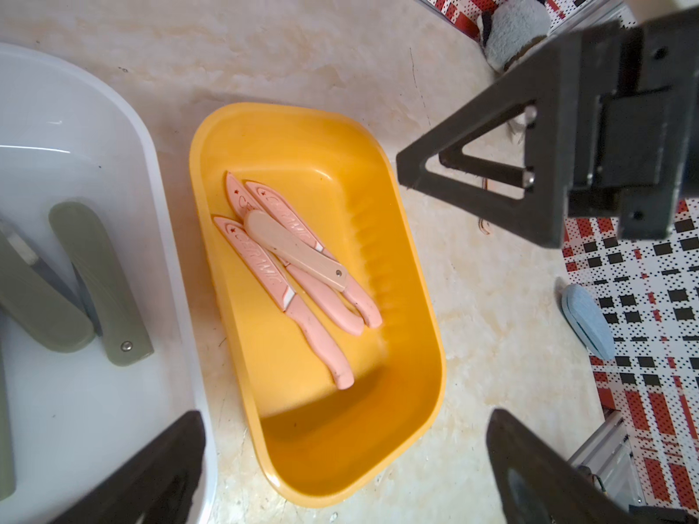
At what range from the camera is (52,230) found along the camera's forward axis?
171 mm

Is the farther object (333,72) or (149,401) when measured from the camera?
(333,72)

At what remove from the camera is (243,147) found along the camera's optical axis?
9.00 inches

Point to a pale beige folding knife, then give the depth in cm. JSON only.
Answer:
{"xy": [297, 251], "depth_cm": 24.9}

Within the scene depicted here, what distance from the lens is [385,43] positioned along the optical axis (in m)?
0.403

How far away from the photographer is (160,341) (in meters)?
0.192

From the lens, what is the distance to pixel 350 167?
28.2cm

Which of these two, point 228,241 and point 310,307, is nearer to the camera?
point 228,241

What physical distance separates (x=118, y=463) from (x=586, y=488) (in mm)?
224

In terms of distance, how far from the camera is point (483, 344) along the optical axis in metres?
0.391

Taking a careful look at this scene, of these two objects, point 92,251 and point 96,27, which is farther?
point 96,27

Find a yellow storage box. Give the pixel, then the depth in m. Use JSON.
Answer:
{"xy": [329, 431], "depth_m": 0.240}

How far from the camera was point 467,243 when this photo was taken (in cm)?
41.9

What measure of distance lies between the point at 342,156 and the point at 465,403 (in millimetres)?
295

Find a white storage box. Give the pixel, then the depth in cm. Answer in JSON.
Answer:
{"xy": [56, 112], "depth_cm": 15.8}

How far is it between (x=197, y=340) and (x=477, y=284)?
0.354m

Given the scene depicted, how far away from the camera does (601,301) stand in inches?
24.14

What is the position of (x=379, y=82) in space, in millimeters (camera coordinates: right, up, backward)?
(39, 219, -380)

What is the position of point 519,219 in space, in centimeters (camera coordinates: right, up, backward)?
(7.1, 1.7, -12.5)

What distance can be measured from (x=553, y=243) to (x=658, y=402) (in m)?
0.697
